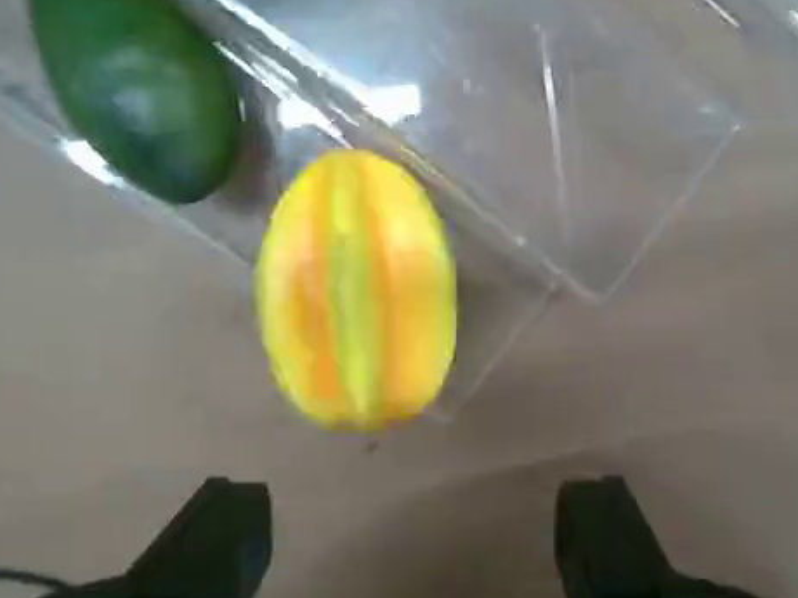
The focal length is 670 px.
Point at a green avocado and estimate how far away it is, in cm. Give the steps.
Pixel: (137, 75)
Edge pixels: (73, 124), (188, 16)
Apparent size = √((188 - 73)² + (124 - 16)²) = 158 px
True size ≈ 5.3 cm
Depth = focal length · true size / apparent size = 670 · 5.3 / 158 = 22.5 cm
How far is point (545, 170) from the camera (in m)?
0.317
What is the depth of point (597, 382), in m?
0.336
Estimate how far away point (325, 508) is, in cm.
33.1
